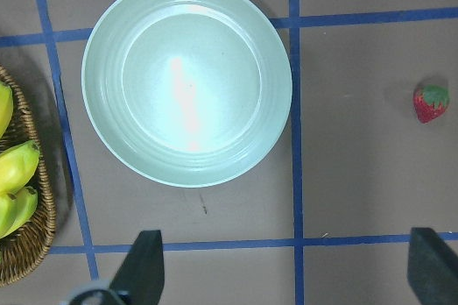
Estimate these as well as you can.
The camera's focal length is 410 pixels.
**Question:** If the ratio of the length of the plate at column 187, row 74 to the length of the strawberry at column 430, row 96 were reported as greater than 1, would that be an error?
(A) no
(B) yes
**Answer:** (A) no

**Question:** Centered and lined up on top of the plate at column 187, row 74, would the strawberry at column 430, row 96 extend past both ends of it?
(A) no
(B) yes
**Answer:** (A) no

